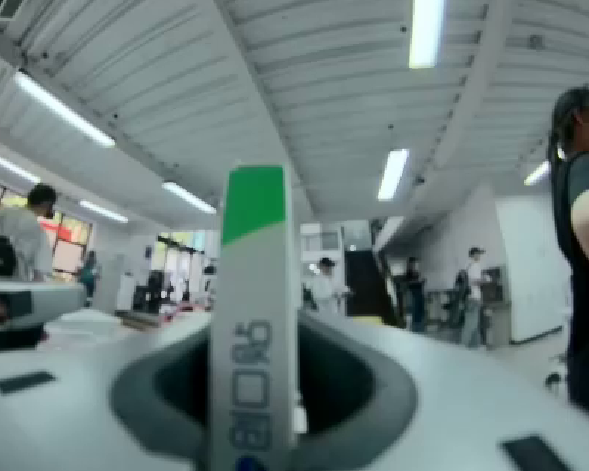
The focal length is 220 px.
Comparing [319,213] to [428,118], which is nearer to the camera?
[428,118]

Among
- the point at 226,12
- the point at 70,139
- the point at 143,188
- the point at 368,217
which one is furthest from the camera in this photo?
the point at 368,217

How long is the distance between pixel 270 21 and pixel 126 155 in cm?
247.7

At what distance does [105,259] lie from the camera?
496.9 centimetres

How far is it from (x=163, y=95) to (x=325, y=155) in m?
2.15

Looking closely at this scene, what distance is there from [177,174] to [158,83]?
1.88 m

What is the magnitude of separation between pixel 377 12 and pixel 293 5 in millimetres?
624

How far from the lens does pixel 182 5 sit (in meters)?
0.93

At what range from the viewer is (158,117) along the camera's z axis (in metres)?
1.99

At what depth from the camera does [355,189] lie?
393.3 centimetres

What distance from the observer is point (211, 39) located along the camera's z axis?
1.24 m

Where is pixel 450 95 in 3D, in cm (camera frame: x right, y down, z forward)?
(169.0, -138.4, 181.4)

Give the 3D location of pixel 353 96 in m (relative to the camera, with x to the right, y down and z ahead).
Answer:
(0.621, -1.349, 1.918)

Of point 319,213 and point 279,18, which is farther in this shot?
point 319,213

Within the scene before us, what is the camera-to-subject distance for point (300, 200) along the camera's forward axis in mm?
4049

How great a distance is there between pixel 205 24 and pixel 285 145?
152.5 centimetres

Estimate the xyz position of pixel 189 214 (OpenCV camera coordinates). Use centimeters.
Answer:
(-251.5, -46.0, 491.7)

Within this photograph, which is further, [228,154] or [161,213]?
[161,213]

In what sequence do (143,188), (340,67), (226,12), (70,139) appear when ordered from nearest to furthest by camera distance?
(226,12), (340,67), (70,139), (143,188)

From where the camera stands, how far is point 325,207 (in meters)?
4.75

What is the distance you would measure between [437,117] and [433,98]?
0.34 metres

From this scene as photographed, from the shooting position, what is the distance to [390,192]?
3.03 m

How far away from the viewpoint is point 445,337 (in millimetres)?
3723
